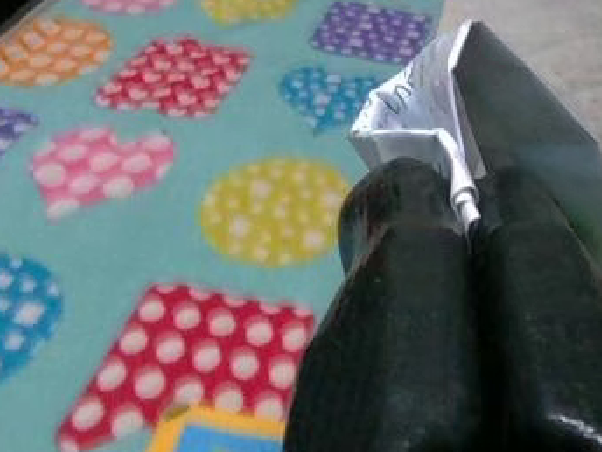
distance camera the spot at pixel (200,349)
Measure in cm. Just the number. 52.1
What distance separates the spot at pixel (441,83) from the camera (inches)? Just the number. 4.3
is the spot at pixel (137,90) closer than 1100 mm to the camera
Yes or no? Yes.
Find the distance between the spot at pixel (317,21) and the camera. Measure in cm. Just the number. 86.3
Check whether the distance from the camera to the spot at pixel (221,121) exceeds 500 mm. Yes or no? Yes.
